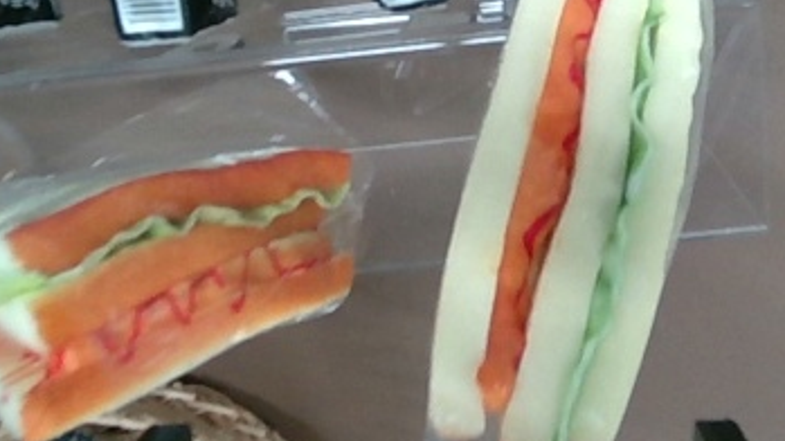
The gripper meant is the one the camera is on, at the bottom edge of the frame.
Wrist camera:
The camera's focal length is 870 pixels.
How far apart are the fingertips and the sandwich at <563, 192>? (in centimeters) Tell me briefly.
Around 7.4 cm to the sandwich at <563, 192>.
